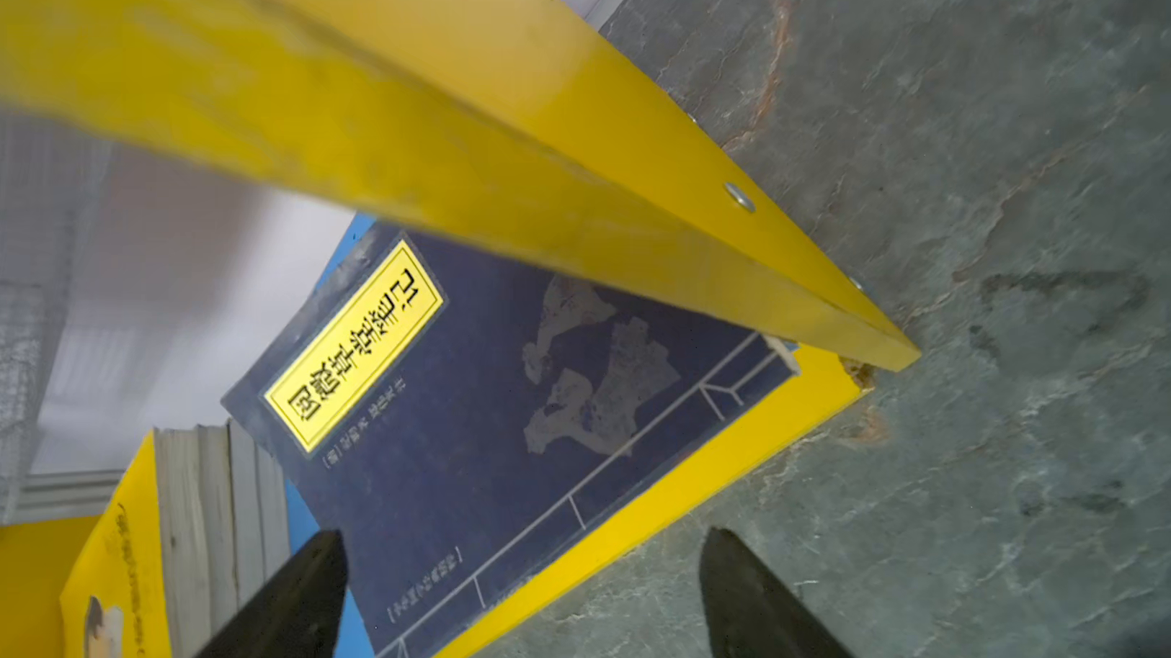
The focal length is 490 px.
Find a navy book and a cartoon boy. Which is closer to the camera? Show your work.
Navy book: at (473, 398), depth: about 16.6 cm
Cartoon boy: at (104, 626), depth: about 30.0 cm
Depths: 16.6 < 30.0
Closer: navy book
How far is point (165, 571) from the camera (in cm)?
23.5
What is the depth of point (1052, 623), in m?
0.168
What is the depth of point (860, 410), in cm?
21.7
